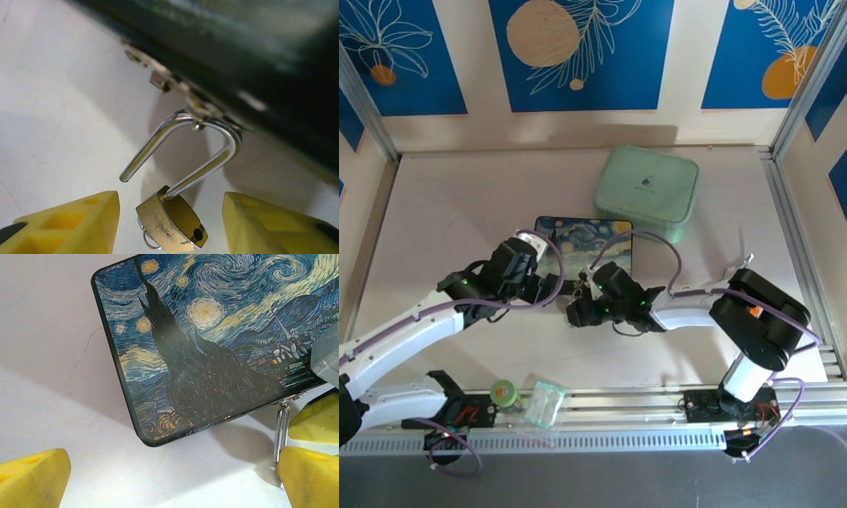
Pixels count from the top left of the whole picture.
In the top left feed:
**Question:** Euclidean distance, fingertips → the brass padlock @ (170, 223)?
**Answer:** The brass padlock @ (170, 223) is 0.9 cm away.

